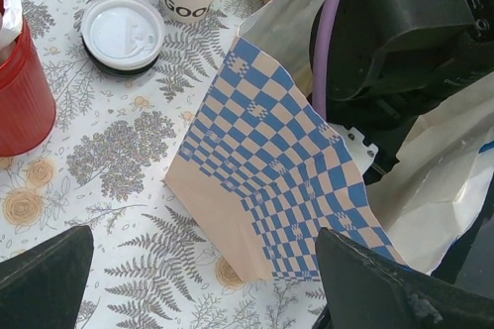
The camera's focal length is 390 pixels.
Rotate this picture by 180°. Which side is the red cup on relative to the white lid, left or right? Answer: right
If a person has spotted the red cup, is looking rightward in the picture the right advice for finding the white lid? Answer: yes
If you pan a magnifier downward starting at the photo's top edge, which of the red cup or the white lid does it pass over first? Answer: the white lid
